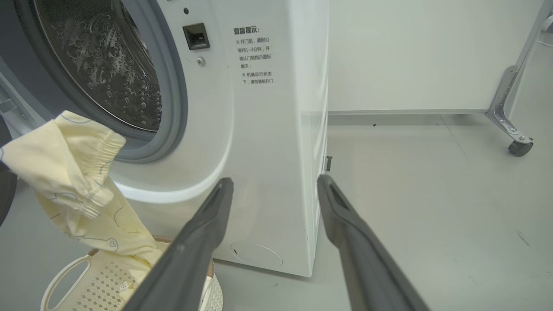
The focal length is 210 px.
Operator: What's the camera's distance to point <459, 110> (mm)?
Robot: 758 mm
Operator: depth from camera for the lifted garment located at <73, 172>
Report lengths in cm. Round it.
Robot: 21 cm
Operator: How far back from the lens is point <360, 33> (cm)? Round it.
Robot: 67 cm
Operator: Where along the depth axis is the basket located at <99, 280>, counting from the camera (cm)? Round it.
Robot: 41 cm
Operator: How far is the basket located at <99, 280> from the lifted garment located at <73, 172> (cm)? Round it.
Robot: 34 cm
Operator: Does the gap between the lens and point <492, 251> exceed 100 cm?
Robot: no
